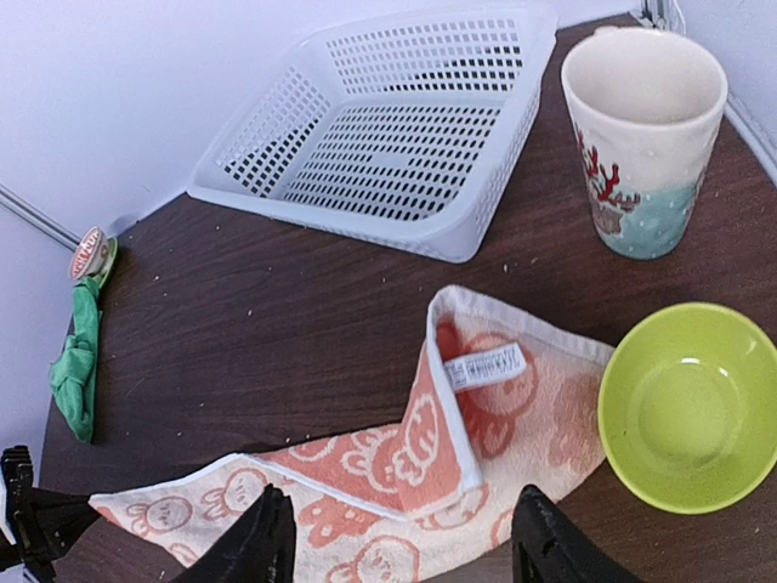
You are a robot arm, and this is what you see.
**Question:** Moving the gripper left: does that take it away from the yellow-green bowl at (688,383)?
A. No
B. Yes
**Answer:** B.

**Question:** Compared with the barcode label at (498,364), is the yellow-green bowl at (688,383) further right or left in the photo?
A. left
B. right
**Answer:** B.

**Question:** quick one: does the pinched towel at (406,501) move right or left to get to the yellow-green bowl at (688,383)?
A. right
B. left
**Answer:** A.

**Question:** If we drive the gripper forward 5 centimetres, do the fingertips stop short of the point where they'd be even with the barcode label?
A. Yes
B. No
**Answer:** A.

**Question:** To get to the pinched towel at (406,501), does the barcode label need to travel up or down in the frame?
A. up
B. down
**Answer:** B.

